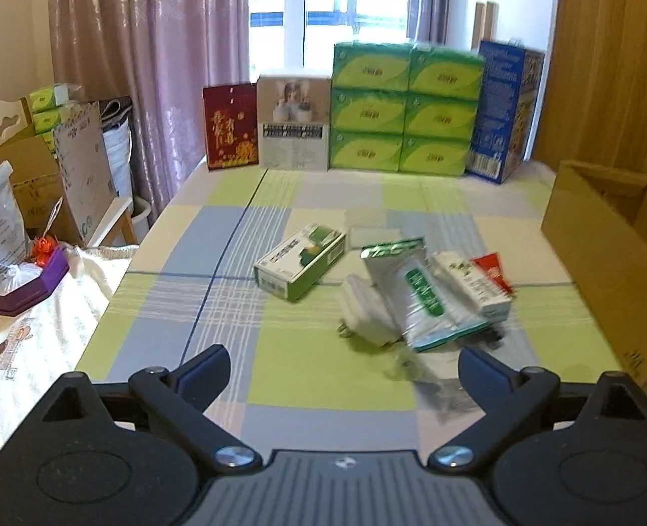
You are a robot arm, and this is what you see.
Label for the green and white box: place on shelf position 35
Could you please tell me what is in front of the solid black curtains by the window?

The curtains are actually a shiny pinkish-purple rather than black, and boxes and bags are in front of them.

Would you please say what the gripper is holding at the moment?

Nothing; it's empty.

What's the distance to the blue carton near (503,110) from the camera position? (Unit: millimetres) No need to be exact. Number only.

592

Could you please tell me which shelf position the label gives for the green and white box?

Shelf position 35.

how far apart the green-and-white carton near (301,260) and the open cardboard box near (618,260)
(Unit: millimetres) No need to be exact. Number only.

375

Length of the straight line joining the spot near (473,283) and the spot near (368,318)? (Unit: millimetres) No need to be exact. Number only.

133

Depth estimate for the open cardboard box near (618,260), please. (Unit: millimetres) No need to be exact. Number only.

334

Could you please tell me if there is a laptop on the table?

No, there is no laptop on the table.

